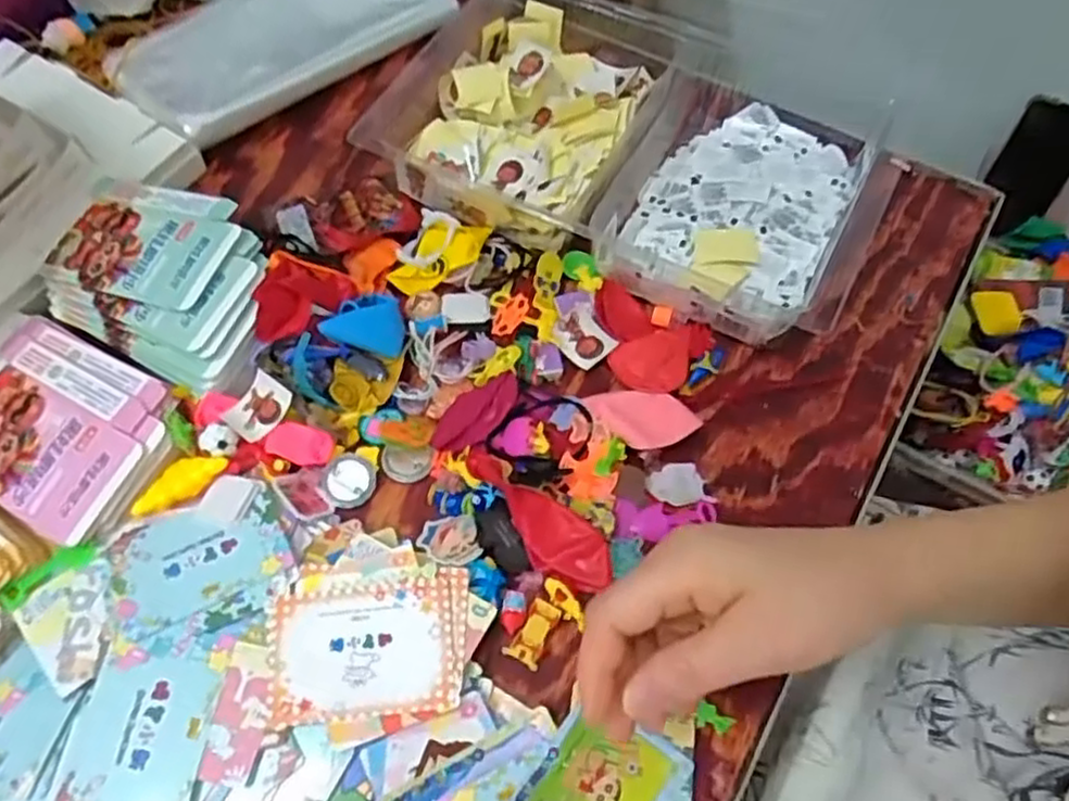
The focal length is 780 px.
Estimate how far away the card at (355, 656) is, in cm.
38.8
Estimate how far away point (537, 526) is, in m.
0.419
